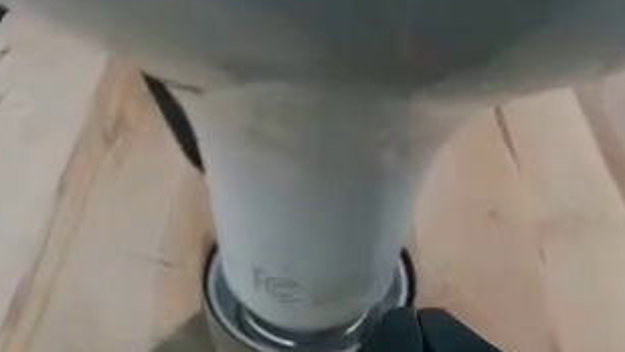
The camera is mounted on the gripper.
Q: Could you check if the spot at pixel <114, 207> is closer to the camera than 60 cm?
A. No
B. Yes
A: B.
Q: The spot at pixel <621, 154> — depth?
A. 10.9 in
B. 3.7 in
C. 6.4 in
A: A.
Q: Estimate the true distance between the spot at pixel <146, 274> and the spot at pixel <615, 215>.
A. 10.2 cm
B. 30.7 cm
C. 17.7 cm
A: C.
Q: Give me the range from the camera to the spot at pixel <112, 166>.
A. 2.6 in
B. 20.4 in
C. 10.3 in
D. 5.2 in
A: C.
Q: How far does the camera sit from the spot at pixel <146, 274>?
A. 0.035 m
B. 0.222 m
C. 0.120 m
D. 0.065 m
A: B.
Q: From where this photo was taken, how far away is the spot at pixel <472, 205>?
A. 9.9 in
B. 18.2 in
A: A.
